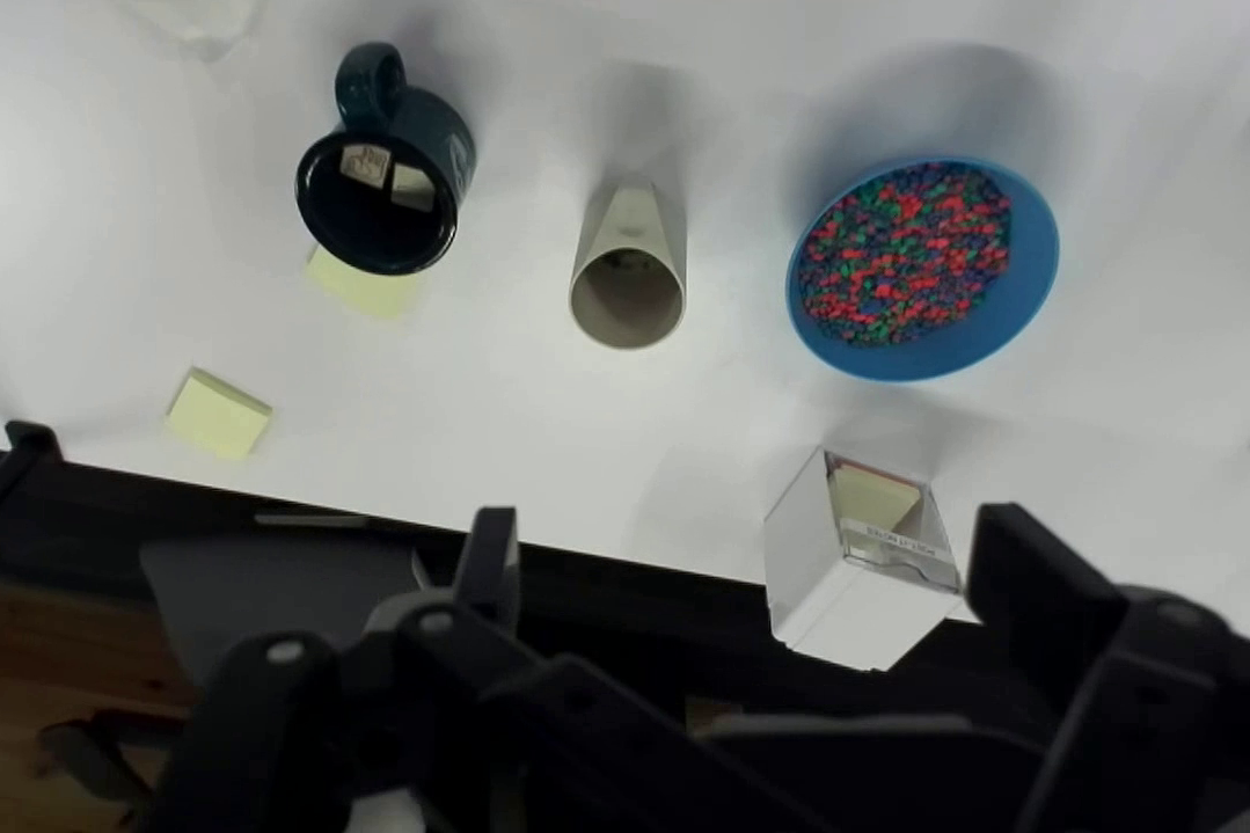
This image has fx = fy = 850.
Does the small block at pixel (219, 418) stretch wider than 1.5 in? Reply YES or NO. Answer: YES.
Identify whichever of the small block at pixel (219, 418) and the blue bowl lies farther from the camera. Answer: The small block.
